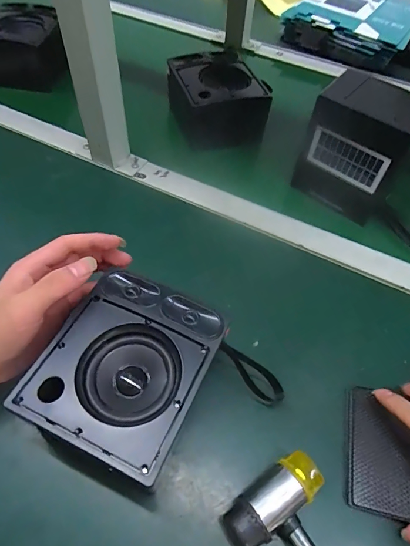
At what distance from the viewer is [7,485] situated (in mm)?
298

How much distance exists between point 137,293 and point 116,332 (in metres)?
0.039

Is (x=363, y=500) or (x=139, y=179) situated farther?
(x=139, y=179)

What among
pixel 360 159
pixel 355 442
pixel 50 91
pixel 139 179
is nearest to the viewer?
pixel 355 442

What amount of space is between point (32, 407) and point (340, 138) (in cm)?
41.3

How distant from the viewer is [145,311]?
1.002 feet

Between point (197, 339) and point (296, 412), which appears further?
point (296, 412)

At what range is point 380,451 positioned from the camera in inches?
12.51

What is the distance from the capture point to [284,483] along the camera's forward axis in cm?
28.5

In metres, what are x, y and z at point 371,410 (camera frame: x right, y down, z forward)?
(0.152, 0.126, 0.336)

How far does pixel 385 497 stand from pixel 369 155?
340 millimetres

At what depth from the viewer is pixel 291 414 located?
1.119 feet

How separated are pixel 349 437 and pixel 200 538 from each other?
15.0cm

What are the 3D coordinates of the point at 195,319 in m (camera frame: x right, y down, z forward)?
(-0.008, 0.039, 0.306)

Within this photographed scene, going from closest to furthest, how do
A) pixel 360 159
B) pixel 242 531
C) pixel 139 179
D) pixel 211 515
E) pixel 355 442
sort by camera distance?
1. pixel 242 531
2. pixel 211 515
3. pixel 355 442
4. pixel 360 159
5. pixel 139 179

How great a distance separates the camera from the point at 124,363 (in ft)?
0.975

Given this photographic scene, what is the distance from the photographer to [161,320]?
30.2 centimetres

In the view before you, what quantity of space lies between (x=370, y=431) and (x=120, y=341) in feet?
0.766

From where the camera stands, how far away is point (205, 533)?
28.5 centimetres

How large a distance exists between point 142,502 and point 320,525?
0.468ft

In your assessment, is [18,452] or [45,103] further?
[45,103]

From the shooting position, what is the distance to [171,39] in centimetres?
74.9

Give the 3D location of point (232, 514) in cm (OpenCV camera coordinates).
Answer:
(2.1, 17.9, 27.3)
